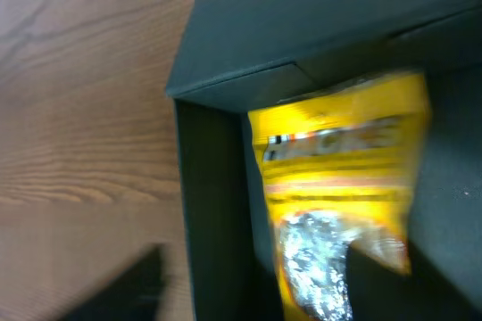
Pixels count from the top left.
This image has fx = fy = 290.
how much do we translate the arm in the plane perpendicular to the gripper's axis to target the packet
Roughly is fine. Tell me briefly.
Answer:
Shift 5 cm right and 1 cm up.
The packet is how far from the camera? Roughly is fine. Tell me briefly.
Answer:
It's roughly 18 cm from the lens.
